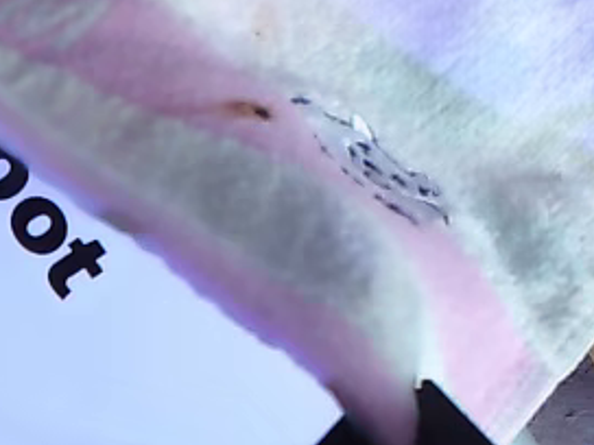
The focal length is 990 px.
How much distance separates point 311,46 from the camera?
0.689ft

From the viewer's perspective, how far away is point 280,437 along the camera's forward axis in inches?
10.14

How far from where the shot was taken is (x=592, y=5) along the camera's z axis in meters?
0.198

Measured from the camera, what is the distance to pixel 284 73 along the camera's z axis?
208mm

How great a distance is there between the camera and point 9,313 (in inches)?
10.60

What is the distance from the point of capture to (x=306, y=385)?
251 millimetres

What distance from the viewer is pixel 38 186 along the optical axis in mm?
255

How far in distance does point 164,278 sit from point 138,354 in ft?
0.077

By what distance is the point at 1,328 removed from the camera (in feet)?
0.891

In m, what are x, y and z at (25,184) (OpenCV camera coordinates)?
(-0.068, -0.010, 0.256)

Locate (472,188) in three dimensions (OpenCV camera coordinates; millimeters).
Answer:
(37, -7, 207)

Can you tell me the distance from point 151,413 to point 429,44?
0.125 m

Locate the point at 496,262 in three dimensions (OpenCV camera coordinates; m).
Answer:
(0.042, 0.008, 0.204)

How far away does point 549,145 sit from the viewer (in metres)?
0.205
